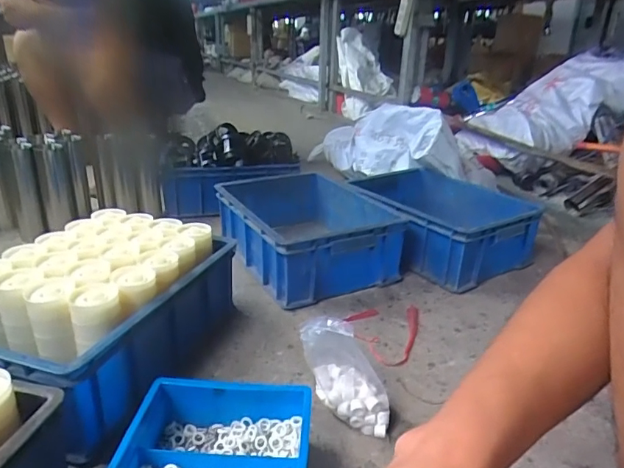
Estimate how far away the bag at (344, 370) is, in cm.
62.4
